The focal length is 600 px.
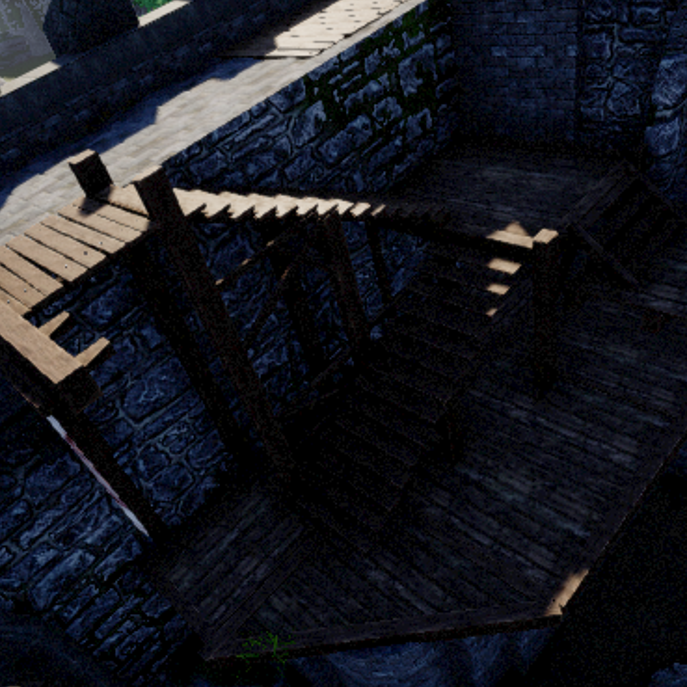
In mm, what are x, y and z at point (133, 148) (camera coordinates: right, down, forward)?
(-3385, -3093, 9474)

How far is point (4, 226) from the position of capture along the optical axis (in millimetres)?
8311

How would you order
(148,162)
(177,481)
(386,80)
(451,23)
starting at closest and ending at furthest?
(148,162) → (177,481) → (386,80) → (451,23)

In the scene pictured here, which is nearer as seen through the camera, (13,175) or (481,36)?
(13,175)

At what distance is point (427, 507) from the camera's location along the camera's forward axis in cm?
1025

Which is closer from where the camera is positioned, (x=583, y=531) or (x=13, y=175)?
(x=583, y=531)

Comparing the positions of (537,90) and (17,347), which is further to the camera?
(537,90)

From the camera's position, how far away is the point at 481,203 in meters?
11.2

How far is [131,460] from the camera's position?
9.76 metres

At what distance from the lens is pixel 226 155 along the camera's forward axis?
9.33 metres

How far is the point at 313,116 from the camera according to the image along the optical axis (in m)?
10.4

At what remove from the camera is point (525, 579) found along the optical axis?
8917 mm

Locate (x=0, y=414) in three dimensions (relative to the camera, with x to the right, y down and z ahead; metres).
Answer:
(-4.51, 0.93, 7.45)

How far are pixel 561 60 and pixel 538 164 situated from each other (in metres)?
1.74

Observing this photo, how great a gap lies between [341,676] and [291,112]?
380 inches

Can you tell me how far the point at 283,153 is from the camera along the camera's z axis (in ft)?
33.2

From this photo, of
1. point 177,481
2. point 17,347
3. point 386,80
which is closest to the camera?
point 17,347

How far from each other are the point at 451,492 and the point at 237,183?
6323 millimetres

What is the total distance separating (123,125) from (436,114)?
621cm

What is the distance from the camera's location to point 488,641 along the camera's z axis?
1003 cm

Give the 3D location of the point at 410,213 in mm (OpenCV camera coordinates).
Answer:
(1067, -2132, 10157)

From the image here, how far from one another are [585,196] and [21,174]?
31.4 feet

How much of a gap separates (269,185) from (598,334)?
7.24 m
